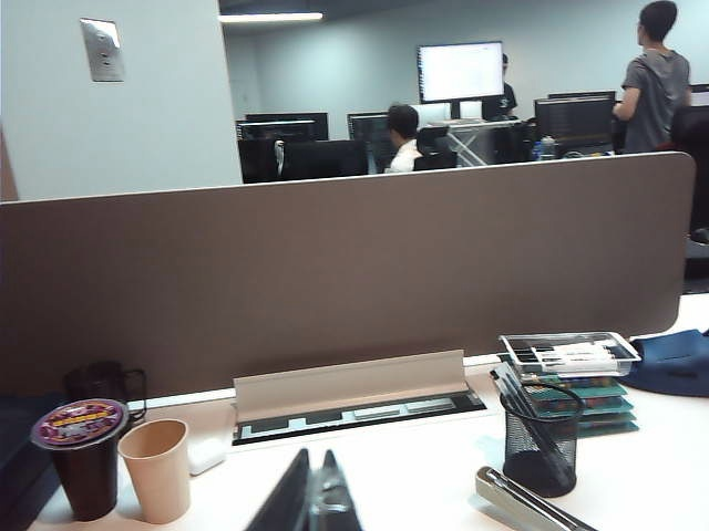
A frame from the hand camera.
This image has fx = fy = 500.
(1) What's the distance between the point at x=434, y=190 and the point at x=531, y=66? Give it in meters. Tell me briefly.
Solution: The point at x=531, y=66 lies at a distance from the point at x=434, y=190 of about 4.821 m.
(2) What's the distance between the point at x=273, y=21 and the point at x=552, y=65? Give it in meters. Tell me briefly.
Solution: The point at x=552, y=65 lies at a distance from the point at x=273, y=21 of about 2.793 m.
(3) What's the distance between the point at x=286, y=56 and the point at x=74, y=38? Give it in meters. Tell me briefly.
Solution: The point at x=74, y=38 lies at a distance from the point at x=286, y=56 of about 3.639 m.
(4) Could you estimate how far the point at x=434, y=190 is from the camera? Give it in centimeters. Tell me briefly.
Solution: Measured from the camera, the point at x=434, y=190 is 76.9 cm away.
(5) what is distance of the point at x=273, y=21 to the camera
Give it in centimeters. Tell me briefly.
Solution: Along the camera's viewing axis, the point at x=273, y=21 is 510.6 cm out.
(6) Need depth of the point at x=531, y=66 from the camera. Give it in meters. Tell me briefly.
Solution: Looking through the camera, the point at x=531, y=66 is about 4.952 m away.
